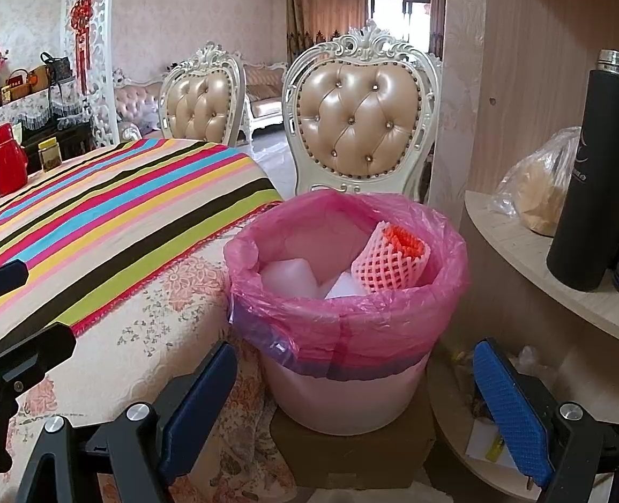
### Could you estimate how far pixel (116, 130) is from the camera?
Around 2230 millimeters.

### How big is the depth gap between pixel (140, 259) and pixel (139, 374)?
About 141 millimeters.

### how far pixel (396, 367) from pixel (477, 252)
~317 millimeters

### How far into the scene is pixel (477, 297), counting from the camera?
Maybe 534 millimeters.

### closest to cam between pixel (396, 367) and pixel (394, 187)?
Pixel (396, 367) is the nearer one.

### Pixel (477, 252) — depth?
Depth: 493 millimeters.

